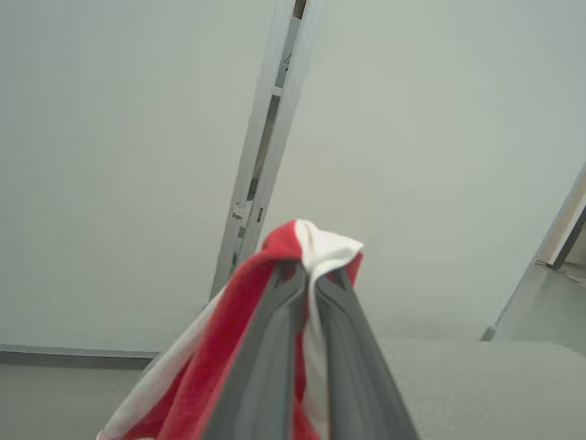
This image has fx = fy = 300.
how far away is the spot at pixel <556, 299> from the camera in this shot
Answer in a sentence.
The depth at the spot at pixel <556, 299> is 236.4 centimetres.
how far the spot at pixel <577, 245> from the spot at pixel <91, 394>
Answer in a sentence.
A straight line from the spot at pixel <577, 245> to the spot at pixel <91, 394> would be 414.8 centimetres long.
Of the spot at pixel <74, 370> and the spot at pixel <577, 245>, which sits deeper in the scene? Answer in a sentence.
Of the spot at pixel <74, 370> and the spot at pixel <577, 245>, the one farther from the camera is the spot at pixel <577, 245>.
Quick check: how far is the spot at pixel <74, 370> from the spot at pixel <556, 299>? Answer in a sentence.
A straight line from the spot at pixel <74, 370> to the spot at pixel <556, 299> would be 321.0 centimetres long.
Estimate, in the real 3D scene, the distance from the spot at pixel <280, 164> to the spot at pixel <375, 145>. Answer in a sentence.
From the spot at pixel <280, 164> to the spot at pixel <375, 145> it is 22.9 centimetres.
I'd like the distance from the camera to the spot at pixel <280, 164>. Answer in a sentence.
The z-distance from the camera to the spot at pixel <280, 164> is 69.1 centimetres.
